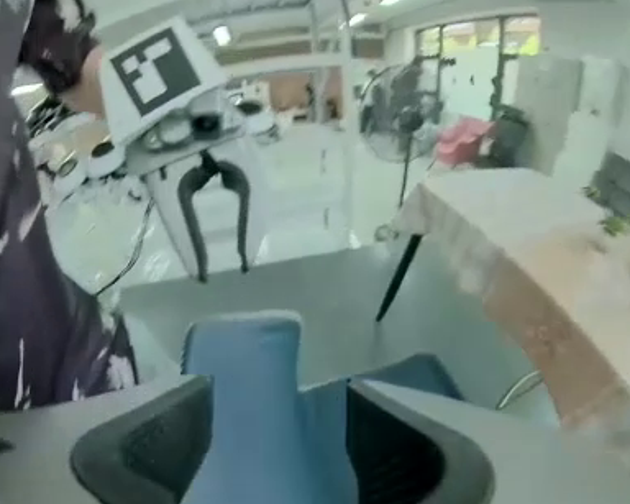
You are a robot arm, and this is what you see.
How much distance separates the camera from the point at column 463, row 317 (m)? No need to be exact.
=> About 1.2 m
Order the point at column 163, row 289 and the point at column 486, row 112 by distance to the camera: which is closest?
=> The point at column 163, row 289
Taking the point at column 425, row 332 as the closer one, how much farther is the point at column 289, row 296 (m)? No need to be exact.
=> About 0.2 m
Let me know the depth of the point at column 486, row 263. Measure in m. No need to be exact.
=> About 0.5 m
